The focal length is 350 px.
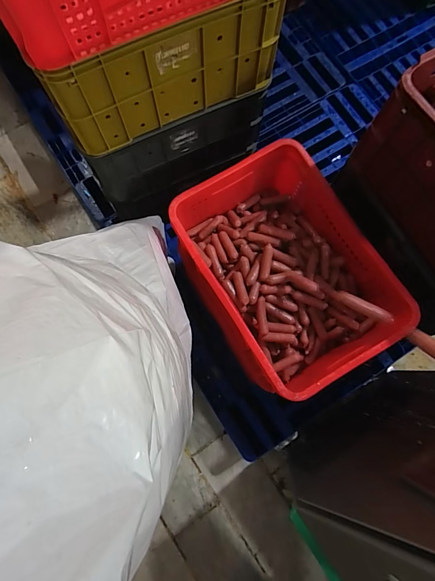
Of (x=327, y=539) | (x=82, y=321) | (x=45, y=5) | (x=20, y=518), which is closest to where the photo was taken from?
(x=20, y=518)

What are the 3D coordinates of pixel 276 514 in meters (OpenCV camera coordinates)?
(0.207, 0.786, 1.233)

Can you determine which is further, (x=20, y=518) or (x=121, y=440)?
(x=121, y=440)

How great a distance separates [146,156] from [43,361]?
2.563ft

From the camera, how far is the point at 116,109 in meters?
0.727

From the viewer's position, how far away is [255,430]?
1177 mm

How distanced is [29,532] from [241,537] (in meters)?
1.292

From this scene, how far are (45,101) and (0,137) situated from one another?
0.356 m

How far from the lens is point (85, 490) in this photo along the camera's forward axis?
0.686 ft

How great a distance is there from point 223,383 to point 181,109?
87.4 centimetres

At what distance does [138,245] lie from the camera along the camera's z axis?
691 millimetres

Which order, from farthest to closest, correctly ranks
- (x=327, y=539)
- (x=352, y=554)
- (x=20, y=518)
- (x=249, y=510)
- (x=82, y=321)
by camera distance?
(x=249, y=510), (x=327, y=539), (x=352, y=554), (x=82, y=321), (x=20, y=518)

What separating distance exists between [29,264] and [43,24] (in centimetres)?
44.7

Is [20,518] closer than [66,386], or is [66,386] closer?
[20,518]

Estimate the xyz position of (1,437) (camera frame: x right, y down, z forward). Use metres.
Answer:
(-0.117, 0.080, 0.190)

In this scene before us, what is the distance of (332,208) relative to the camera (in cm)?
83.1

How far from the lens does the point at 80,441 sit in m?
0.224

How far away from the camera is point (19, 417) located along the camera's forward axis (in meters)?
0.201

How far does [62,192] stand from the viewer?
1485mm

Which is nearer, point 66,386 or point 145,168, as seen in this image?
point 66,386

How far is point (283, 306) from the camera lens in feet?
2.791

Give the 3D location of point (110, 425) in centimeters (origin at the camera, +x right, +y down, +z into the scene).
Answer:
(-7.4, 9.3, 24.4)

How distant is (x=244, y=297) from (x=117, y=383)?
0.573 meters
